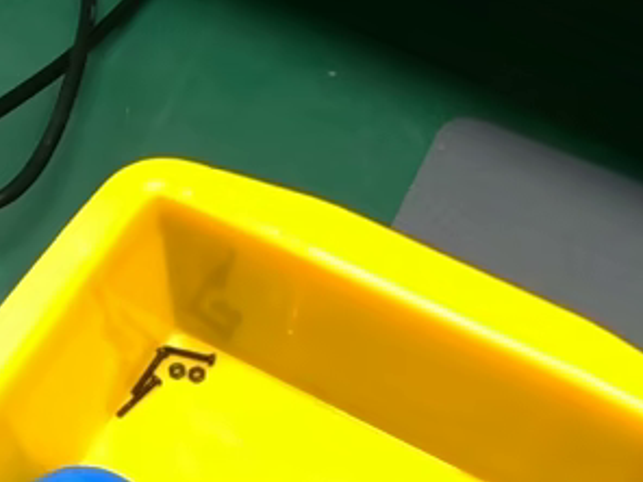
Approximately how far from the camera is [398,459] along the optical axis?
0.207 meters

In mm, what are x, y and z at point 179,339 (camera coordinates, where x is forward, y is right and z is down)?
(224, -43, 29)

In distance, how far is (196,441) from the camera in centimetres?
20.6

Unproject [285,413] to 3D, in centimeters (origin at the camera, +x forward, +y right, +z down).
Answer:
(21.3, -1.0, 4.9)

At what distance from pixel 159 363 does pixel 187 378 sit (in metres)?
0.011

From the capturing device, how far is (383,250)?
18.3 cm

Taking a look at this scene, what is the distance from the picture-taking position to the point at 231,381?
0.712ft

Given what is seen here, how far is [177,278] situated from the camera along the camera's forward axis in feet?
0.679

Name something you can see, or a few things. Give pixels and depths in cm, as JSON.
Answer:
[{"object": "yellow bin", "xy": [478, 309], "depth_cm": 17.5}]

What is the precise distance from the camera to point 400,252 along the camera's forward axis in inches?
7.22

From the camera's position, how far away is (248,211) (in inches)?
7.35

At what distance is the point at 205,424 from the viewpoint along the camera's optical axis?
20.9cm
